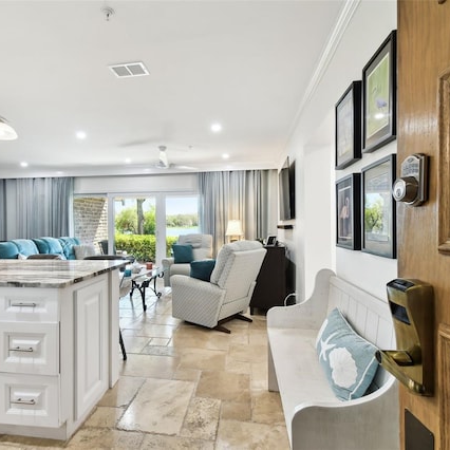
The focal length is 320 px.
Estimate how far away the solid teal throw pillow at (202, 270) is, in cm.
377.7
